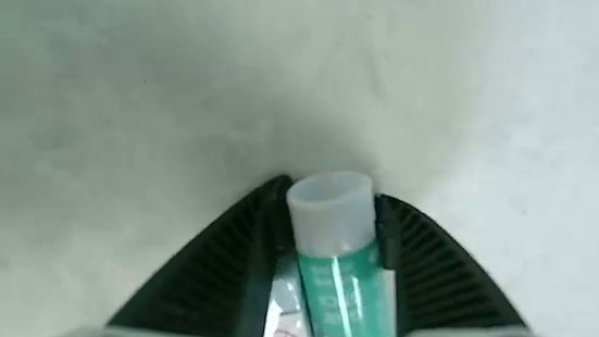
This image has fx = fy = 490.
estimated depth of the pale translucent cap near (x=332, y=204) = 11 cm
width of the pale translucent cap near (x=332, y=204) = 2 cm
